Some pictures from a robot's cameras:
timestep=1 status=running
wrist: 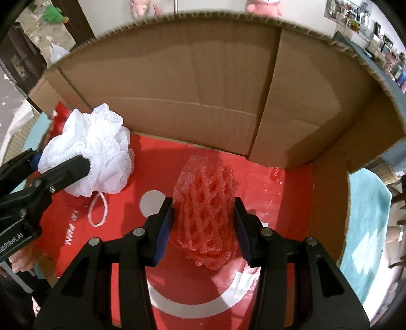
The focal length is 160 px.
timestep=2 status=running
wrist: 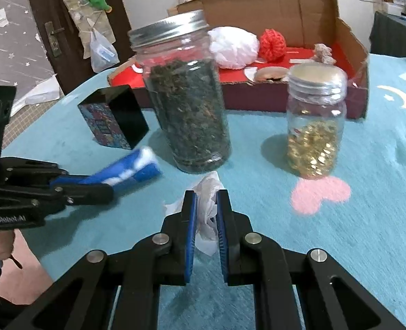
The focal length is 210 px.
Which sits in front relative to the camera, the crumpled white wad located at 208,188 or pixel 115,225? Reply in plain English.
The crumpled white wad located at 208,188, I think.
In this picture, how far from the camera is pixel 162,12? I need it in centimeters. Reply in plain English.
128.9 cm, roughly.
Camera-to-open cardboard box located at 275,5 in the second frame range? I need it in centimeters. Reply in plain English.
31.6 cm, roughly.
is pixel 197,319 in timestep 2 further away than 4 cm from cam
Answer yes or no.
yes
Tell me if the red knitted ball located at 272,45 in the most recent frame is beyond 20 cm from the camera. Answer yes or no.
yes
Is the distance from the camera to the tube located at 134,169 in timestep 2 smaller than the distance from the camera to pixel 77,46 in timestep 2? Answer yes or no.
yes
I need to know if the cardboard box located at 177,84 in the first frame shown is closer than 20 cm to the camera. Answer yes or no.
yes
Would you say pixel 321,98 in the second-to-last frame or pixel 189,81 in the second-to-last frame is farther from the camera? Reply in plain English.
Pixel 189,81 in the second-to-last frame, I'd say.
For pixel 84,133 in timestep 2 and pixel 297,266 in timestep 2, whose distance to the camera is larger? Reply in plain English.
Pixel 84,133 in timestep 2, by depth.
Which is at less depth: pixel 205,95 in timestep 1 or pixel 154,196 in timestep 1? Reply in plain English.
Should be pixel 205,95 in timestep 1.
